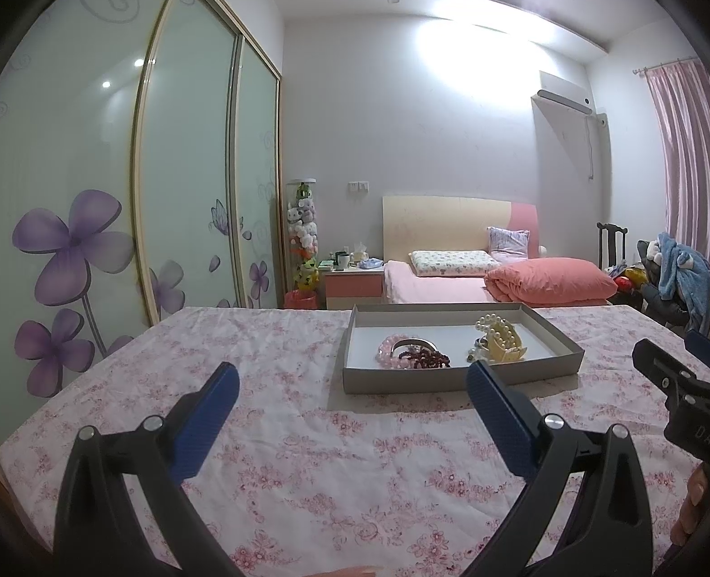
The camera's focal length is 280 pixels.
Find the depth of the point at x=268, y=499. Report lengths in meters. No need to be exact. Somewhere near 0.16 m.
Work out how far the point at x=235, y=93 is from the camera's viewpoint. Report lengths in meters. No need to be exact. The depth is 1.24 m.
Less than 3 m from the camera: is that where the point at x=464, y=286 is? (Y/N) Y
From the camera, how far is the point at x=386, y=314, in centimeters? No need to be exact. 48 cm, roughly.
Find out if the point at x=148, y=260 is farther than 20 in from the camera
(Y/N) Y
